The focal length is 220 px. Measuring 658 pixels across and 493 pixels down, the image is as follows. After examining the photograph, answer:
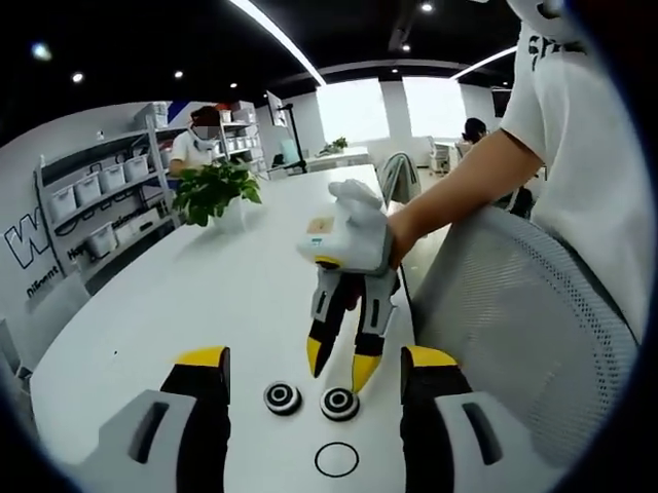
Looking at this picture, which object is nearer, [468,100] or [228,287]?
[228,287]

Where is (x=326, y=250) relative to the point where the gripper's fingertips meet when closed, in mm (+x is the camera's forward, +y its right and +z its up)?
(54, -2, 59)

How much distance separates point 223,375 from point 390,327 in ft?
0.86

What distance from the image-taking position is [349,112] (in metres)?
4.77

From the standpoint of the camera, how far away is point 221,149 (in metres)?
3.00

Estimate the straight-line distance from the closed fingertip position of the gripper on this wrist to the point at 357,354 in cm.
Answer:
9.1

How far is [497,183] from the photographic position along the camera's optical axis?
0.20 m

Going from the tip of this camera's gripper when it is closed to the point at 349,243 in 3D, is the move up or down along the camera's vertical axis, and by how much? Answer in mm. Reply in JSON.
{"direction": "up", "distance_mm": 64}

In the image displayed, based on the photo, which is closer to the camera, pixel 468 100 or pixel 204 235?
pixel 204 235

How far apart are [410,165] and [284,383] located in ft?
3.23

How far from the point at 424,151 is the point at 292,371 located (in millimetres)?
6001

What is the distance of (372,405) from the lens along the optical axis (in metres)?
0.20

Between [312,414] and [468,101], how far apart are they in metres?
6.78

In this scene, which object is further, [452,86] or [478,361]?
[452,86]

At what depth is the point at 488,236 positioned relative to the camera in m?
0.21

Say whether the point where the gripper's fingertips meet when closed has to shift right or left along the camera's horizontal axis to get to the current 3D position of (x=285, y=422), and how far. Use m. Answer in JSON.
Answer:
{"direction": "left", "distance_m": 0.048}

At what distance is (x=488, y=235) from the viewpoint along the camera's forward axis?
0.21m

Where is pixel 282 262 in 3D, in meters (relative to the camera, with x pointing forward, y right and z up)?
(0.518, -0.103, -0.027)

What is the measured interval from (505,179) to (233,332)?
46.6 centimetres

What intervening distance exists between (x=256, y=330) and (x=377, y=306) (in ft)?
0.74

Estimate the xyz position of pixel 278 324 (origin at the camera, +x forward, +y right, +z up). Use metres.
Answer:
(0.337, -0.077, -0.119)

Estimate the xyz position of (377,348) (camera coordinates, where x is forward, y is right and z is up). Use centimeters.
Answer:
(18.8, 5.0, -9.3)

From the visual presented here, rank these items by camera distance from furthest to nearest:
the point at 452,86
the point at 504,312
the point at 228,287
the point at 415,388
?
the point at 452,86 → the point at 228,287 → the point at 504,312 → the point at 415,388

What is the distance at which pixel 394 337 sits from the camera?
0.28 meters

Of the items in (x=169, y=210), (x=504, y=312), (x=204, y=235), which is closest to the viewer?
(x=504, y=312)

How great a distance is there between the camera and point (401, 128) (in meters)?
4.73

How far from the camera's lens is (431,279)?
0.30 m
